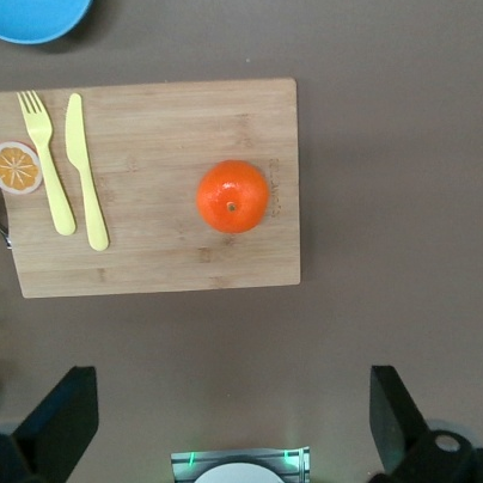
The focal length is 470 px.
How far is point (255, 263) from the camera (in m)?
0.541
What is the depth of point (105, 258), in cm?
53.4
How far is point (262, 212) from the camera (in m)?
0.476
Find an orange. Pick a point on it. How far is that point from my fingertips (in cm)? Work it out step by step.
Where the fingertips would meet: pixel (235, 376), depth ≈ 16.4 cm
Orange: pixel (232, 193), depth ≈ 45.6 cm
Forward = object depth - fingertip depth = 45.6 - 16.4 = 29.2 cm
Right of the fingertips ≈ -2.1 cm
Down from the fingertips ≈ -7.0 cm
Distance = sqrt(forward^2 + right^2 + down^2) = sqrt(29.2^2 + (-2.1)^2 + (-7.0)^2) = 30.1 cm
